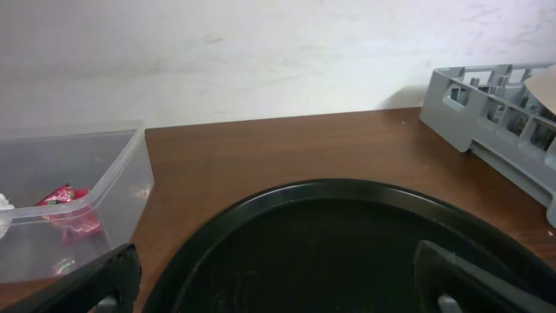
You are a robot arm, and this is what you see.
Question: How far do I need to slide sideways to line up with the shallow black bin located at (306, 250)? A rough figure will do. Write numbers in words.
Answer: three centimetres right

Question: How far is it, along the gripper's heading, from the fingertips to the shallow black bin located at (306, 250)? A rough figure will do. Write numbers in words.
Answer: sixteen centimetres

